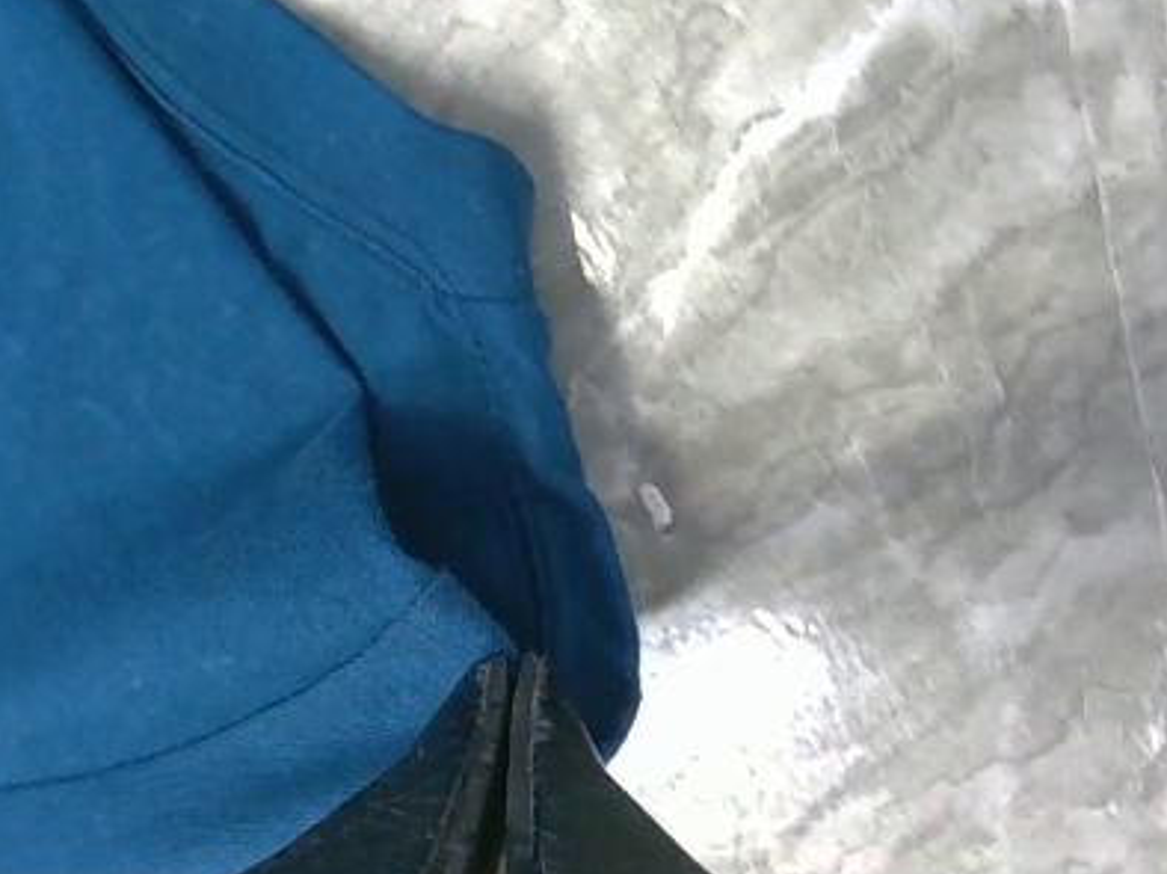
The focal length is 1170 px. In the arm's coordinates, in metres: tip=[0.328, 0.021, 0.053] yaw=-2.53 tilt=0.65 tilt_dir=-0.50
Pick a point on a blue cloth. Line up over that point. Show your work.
Blue cloth: pixel (81, 457)
Where the gripper would land: (607, 593)
Offset right in the image ≈ -0.096 m
Offset up in the image ≈ 0.016 m
Image right, in the arm's axes = (cos(yaw), sin(yaw)) = (cos(-2.53), sin(-2.53)) = (-0.819, -0.574)
Image up, in the arm's axes = (-sin(yaw), cos(yaw)) = (0.574, -0.819)
Move = offset right * image right + offset up * image up = -0.096 * (-0.819, -0.574) + 0.016 * (0.574, -0.819) = (0.088, 0.042) m
Goal = tip + move = (0.328, 0.021) + (0.088, 0.042) = (0.416, 0.063) m
Length of the move = sqrt(0.088^2 + 0.042^2) = 0.098 m
Lined up to begin with (within 0.02 m)? 0.098 >= 0.02, so no
